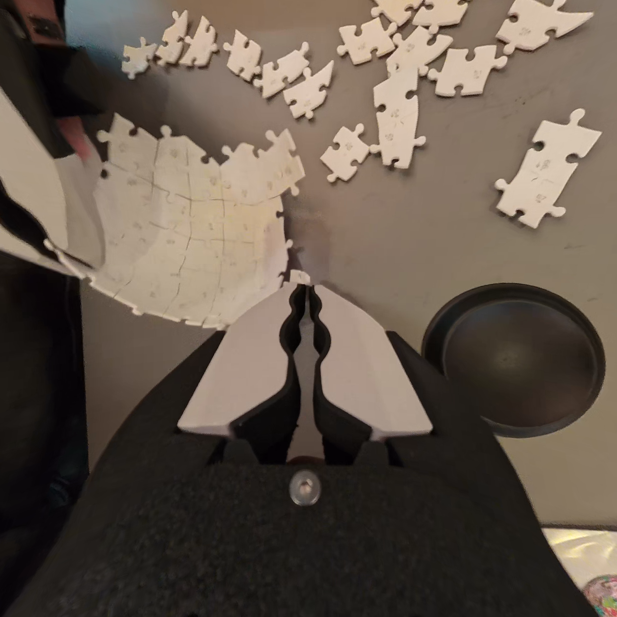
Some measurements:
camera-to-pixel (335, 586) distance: 3.8 cm.
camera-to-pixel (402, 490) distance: 4.9 cm.
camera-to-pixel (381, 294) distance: 17.9 cm.
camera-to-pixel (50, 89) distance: 9.8 cm.
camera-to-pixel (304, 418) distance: 19.5 cm.
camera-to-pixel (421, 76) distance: 16.8 cm.
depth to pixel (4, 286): 23.8 cm.
